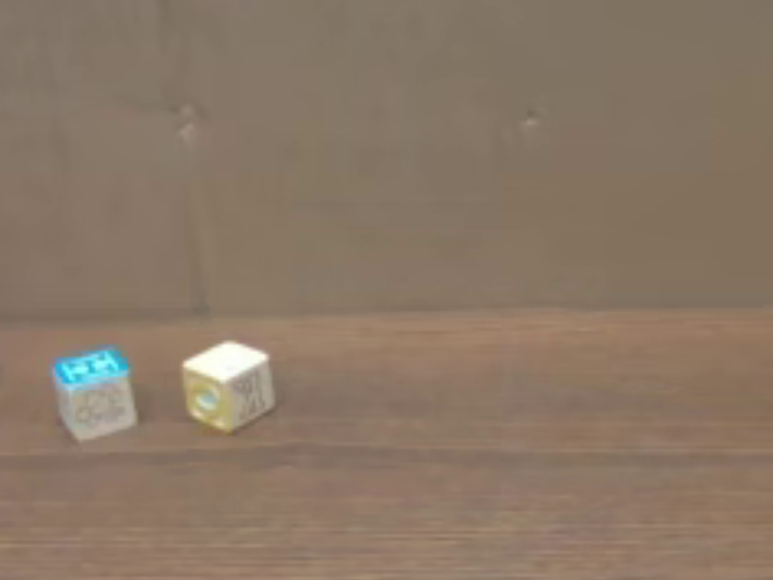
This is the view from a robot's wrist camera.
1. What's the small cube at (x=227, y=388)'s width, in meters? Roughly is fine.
0.04
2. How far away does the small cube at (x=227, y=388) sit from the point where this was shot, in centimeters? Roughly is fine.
50
